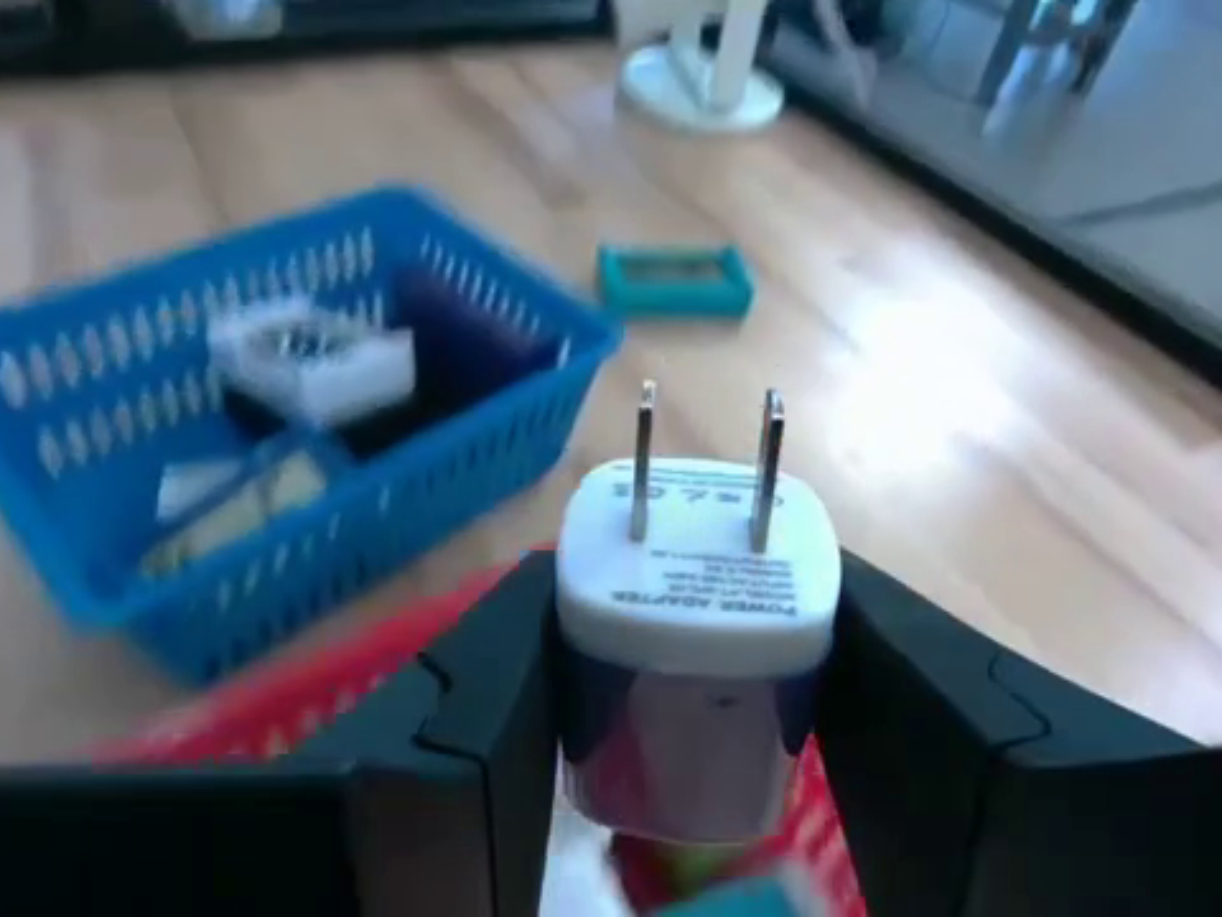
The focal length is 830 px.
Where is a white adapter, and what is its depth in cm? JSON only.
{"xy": [698, 538], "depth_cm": 8.7}
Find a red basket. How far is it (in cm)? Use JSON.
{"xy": [283, 696], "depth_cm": 15.7}
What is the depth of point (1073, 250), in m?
0.410
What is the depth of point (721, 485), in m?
0.093
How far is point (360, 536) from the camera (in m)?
0.206
